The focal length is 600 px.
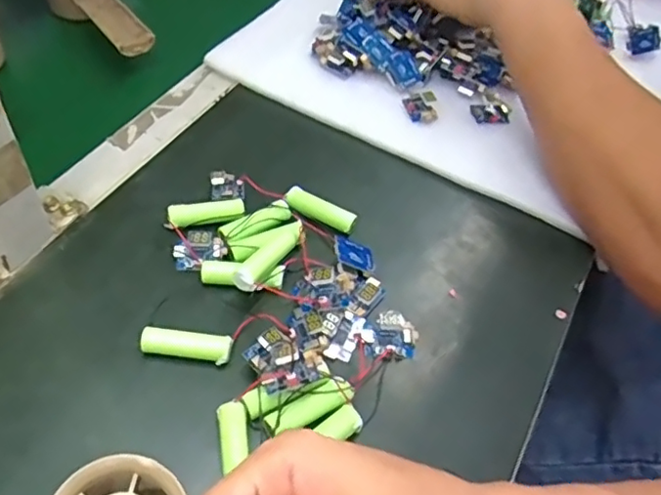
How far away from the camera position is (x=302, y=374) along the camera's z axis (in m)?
0.31

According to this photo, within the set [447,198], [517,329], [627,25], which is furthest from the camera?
[627,25]

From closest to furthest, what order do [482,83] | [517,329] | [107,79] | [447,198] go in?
[517,329] < [447,198] < [482,83] < [107,79]

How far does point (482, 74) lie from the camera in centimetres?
51.1

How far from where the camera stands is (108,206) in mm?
401

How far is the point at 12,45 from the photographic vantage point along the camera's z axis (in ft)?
2.28

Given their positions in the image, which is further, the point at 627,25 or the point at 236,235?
the point at 627,25

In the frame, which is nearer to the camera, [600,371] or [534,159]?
[534,159]

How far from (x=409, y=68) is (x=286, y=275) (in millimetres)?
225

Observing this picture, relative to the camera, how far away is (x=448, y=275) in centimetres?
40.1

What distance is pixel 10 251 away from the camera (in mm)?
346

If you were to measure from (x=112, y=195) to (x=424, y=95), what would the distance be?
0.25 metres

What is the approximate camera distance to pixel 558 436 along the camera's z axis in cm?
54.0

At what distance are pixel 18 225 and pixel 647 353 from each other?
504mm

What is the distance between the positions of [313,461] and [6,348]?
0.20 m

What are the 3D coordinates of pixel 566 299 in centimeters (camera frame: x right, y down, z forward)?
(15.1, 3.3, 40.0)

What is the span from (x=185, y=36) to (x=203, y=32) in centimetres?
2.4

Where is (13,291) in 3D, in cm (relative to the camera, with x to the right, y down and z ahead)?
(-19.0, 2.6, 35.0)

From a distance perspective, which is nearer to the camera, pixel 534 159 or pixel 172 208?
pixel 172 208

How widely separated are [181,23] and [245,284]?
50.8cm

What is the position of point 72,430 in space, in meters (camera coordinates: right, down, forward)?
(-0.134, 0.095, 0.307)

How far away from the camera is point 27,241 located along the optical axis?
35.6 centimetres

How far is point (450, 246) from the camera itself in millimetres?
417
